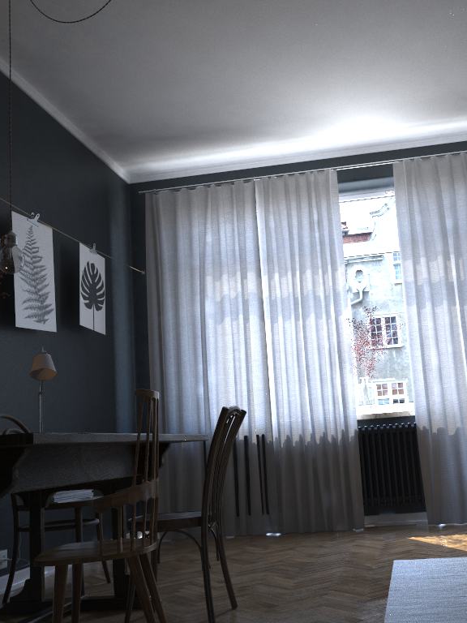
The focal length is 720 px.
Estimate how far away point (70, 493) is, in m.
3.67
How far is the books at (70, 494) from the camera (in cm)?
366.9
